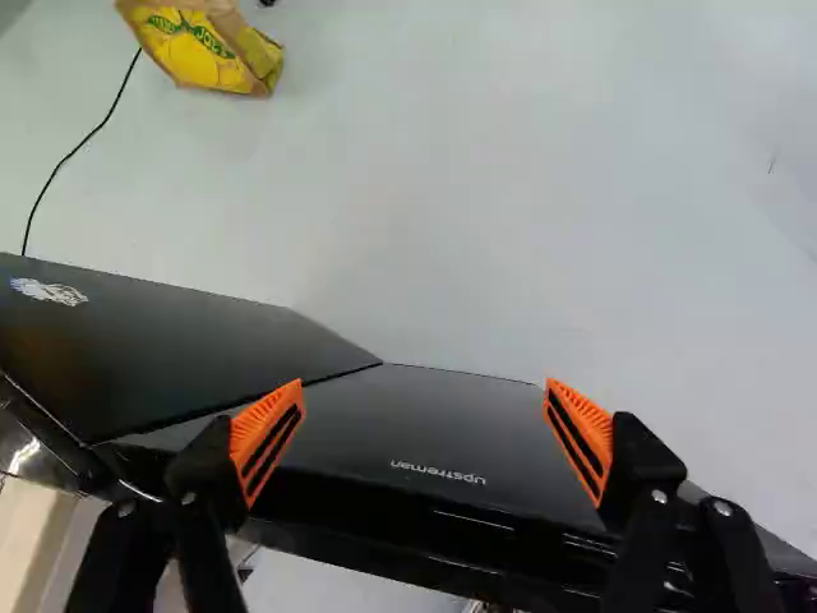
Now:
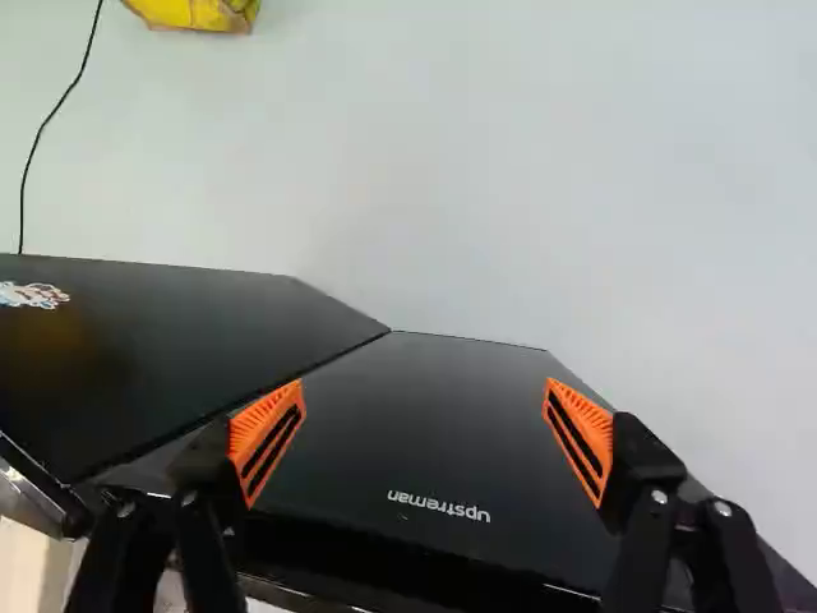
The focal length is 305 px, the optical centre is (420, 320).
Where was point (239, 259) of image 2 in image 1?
[238, 292]
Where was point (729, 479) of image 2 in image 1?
hidden
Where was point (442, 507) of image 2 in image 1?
[441, 473]
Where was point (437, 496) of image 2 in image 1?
[436, 466]
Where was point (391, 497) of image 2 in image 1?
[394, 464]
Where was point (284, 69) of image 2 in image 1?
[297, 128]
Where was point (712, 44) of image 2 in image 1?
[666, 119]
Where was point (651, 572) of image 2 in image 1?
on the gripper
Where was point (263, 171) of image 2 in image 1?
[270, 213]
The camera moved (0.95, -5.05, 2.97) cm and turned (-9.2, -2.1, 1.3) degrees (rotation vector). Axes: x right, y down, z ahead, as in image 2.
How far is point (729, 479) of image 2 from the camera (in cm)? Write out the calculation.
Match in image 1: hidden, so can't triangulate
Depth by eye ≈ 83.6 cm
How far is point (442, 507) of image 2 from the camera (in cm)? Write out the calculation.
Match in image 1: (441, 473)
Lens distortion: small
With the camera's turn undone = (441, 473) rotated by (9.2, 2.1, -1.3) degrees = (453, 416)
Shift in y = 416 - 507 = -91 px
Pixels from centre = 416 - 320 = 96 px
Depth = (focal length × move down - pixels from centre × move ahead) / shift = (305 × (-5.05) - 96 × 2.97) / (-91) = (-1540.25 - 285.12) / (-91) = -1825.37 / (-91) = 20.1 cm
